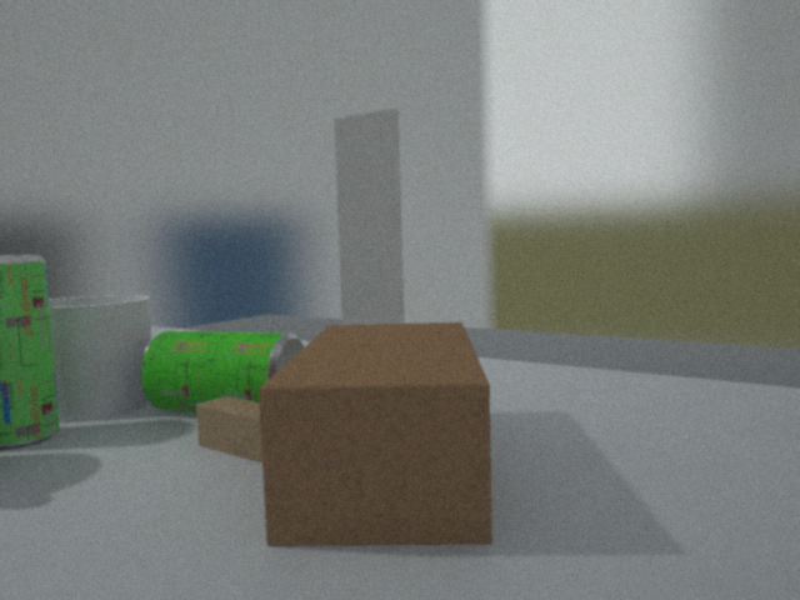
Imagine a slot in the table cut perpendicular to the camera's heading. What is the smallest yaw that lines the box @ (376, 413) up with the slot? 88°
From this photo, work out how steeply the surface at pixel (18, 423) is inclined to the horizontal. 90°
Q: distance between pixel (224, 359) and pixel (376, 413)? 239 mm
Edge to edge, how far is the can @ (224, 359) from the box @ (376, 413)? 34 mm
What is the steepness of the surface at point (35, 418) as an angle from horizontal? 90°
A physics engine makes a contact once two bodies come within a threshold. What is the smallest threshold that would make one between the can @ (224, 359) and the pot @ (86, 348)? 16 mm
